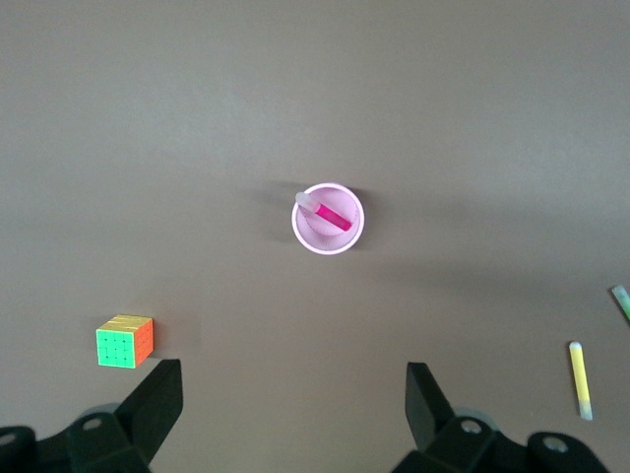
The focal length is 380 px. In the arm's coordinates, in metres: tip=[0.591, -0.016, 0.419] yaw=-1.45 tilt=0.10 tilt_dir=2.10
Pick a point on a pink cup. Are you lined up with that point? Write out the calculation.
Pink cup: at (320, 240)
Going straight down, the gripper lands at: (336, 246)
Gap right in the picture ≈ -0.020 m
Gap up in the picture ≈ 0.015 m
Picture right, in the arm's axes = (cos(yaw), sin(yaw)) = (cos(-1.45), sin(-1.45)) = (0.121, -0.993)
Picture up, in the arm's axes = (-sin(yaw), cos(yaw)) = (0.993, 0.121)
Move = gap right · picture right + gap up · picture up = -0.020 · (0.121, -0.993) + 0.015 · (0.993, 0.121) = (0.012, 0.022) m
Target = tip + move = (0.591, -0.016) + (0.012, 0.022) = (0.603, 0.006) m
Length of the move = √(0.012² + 0.022²) = 0.025 m
Lined up (within 0.02 m)? 0.025 ≥ 0.02, so no
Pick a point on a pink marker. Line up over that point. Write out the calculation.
Pink marker: at (305, 201)
Going straight down, the gripper lands at: (336, 246)
Gap right in the picture ≈ -0.032 m
Gap up in the picture ≈ 0.070 m
Picture right, in the arm's axes = (cos(yaw), sin(yaw)) = (cos(-1.45), sin(-1.45)) = (0.121, -0.993)
Picture up, in the arm's axes = (-sin(yaw), cos(yaw)) = (0.993, 0.121)
Move = gap right · picture right + gap up · picture up = -0.032 · (0.121, -0.993) + 0.070 · (0.993, 0.121) = (0.066, 0.040) m
Target = tip + move = (0.591, -0.016) + (0.066, 0.040) = (0.657, 0.024) m
Length of the move = √(0.066² + 0.040²) = 0.077 m
Lined up already (within 0.02 m)? 0.077 ≥ 0.02, so no
